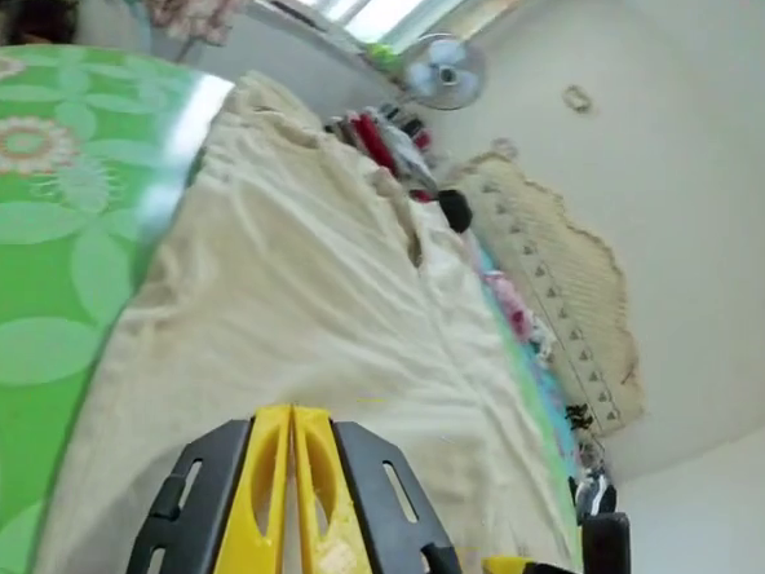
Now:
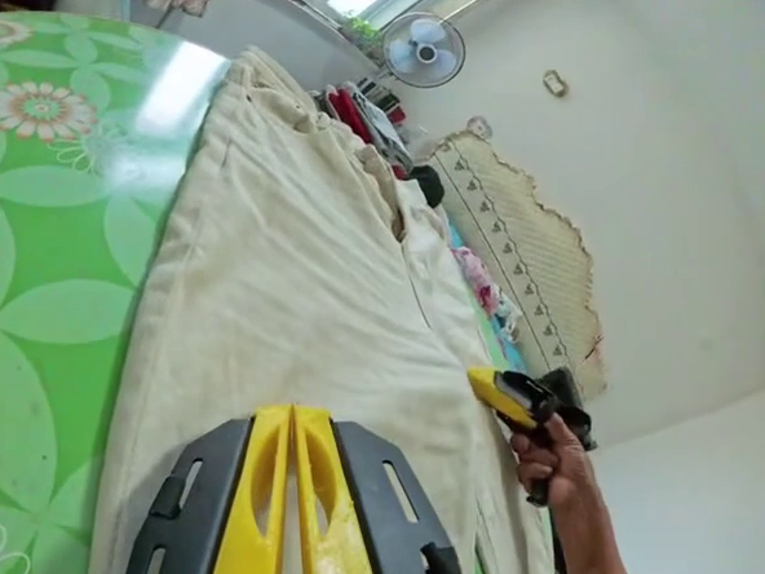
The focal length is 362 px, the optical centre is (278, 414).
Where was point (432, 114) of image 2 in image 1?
[457, 137]
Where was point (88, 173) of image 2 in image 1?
[62, 207]
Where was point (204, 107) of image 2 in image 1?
[202, 134]
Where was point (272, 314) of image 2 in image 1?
[251, 349]
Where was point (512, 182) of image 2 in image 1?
[541, 203]
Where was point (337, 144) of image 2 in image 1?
[347, 166]
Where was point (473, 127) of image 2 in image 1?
[498, 148]
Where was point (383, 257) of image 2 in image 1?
[396, 284]
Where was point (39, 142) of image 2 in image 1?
[16, 178]
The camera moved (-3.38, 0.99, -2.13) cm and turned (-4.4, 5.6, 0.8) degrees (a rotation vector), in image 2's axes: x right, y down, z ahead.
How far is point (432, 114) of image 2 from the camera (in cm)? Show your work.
Same point in image 1: (457, 137)
Lens distortion: too large to triangulate
Depth by eye ≈ 223.9 cm
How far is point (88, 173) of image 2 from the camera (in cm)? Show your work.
Same point in image 1: (62, 207)
Lens distortion: too large to triangulate
Depth by eye ≈ 17.9 cm
